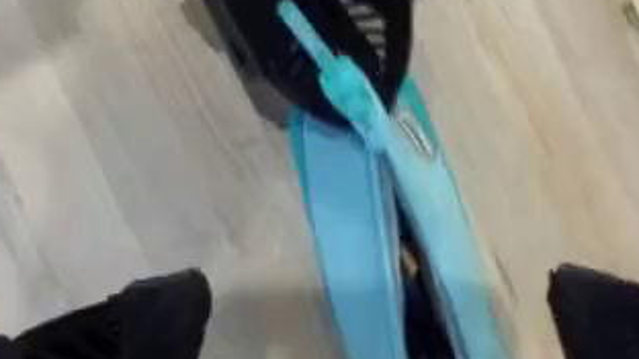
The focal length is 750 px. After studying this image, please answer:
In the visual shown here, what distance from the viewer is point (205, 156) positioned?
1.426 feet

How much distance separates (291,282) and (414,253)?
4.14 inches

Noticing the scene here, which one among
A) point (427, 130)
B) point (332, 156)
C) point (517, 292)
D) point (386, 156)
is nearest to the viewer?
point (386, 156)

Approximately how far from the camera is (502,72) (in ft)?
1.487

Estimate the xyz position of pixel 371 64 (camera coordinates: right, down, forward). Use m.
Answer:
(0.025, -0.053, 0.351)

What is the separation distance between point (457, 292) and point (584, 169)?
0.516 ft

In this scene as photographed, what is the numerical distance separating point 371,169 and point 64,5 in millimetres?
211

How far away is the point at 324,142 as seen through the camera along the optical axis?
14.71 inches

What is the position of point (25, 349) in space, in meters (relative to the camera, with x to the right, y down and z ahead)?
(-0.055, 0.032, 0.144)

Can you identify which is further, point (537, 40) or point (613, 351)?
point (537, 40)

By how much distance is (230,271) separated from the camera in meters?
0.428

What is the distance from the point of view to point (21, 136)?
428mm

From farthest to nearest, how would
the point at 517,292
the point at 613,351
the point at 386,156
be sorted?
the point at 517,292 > the point at 386,156 > the point at 613,351

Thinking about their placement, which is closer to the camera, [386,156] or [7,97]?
[386,156]

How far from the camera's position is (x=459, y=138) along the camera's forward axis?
0.447 meters

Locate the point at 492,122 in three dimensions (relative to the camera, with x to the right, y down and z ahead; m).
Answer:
(0.105, -0.035, 0.449)

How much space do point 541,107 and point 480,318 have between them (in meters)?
0.163

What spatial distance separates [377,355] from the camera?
0.349m

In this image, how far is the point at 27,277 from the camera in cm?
42.0

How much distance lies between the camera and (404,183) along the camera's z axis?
1.128 ft

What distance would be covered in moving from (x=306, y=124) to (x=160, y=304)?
0.225 m

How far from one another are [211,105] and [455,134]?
0.144 meters

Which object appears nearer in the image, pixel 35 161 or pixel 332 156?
pixel 332 156
